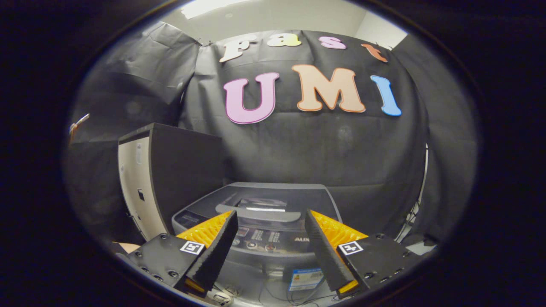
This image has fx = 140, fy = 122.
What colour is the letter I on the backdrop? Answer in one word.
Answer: Blue
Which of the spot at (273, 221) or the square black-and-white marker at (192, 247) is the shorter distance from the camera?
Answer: The square black-and-white marker
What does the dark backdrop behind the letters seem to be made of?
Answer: Cloth or fabric
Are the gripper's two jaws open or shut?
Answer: Open
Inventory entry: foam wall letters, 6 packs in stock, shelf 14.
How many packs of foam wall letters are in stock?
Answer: 6 packs
